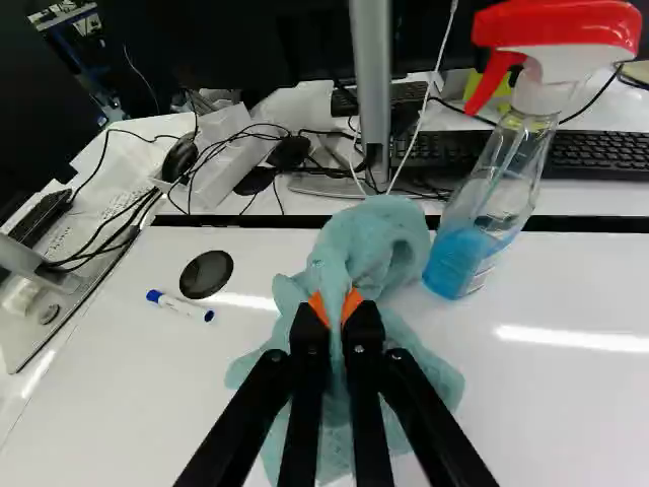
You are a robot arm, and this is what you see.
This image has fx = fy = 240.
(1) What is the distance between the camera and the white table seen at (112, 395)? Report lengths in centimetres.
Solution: 28.6 centimetres.
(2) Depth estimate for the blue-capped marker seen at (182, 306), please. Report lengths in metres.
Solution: 0.337 metres.
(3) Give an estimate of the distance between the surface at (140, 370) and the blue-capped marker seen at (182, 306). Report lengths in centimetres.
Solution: 8.8 centimetres.
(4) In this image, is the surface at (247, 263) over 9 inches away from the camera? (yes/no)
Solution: Yes.
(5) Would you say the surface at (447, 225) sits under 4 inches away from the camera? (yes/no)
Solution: No.
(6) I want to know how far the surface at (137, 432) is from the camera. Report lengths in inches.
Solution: 10.2 inches.
